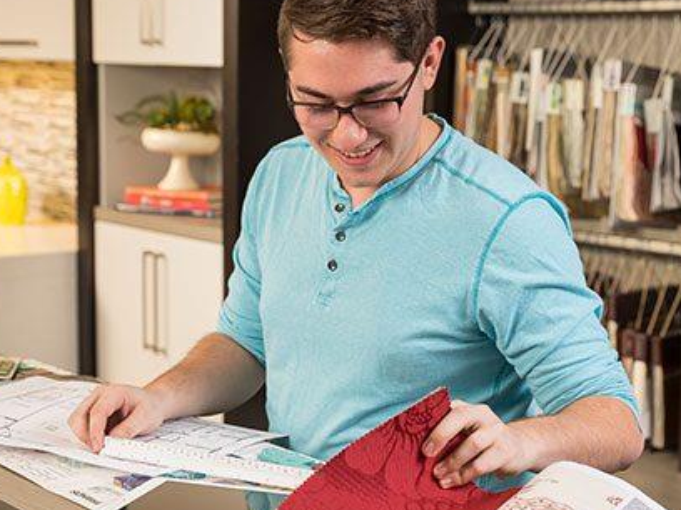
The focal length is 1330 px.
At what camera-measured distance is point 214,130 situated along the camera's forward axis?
4530 mm

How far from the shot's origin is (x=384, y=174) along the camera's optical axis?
1754 millimetres

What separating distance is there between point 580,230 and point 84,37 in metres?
1.79

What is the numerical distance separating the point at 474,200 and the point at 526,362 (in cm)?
23

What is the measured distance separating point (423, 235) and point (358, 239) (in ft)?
0.33

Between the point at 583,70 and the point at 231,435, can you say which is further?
the point at 583,70

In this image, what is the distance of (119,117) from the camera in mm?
4568

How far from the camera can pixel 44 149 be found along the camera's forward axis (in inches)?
214

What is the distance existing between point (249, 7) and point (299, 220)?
203cm

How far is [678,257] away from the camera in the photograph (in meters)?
3.71

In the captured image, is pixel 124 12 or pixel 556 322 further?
pixel 124 12

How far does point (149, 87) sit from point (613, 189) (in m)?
1.83

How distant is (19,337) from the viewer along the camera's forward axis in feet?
14.9

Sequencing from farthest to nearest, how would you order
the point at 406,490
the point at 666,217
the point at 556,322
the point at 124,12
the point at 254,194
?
the point at 124,12, the point at 666,217, the point at 254,194, the point at 556,322, the point at 406,490

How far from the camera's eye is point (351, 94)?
1647mm

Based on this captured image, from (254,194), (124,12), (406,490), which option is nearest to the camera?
(406,490)

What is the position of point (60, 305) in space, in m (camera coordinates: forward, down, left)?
(4.62, 0.18, 0.96)

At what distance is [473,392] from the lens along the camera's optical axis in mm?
1799

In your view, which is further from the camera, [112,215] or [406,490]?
[112,215]

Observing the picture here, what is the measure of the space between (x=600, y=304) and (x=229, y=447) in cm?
51

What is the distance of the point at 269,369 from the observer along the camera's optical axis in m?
1.95

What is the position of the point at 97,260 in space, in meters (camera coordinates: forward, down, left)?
(4.58, 0.02, 0.83)

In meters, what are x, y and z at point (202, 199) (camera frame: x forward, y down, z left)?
(4.32, -0.18, 0.44)
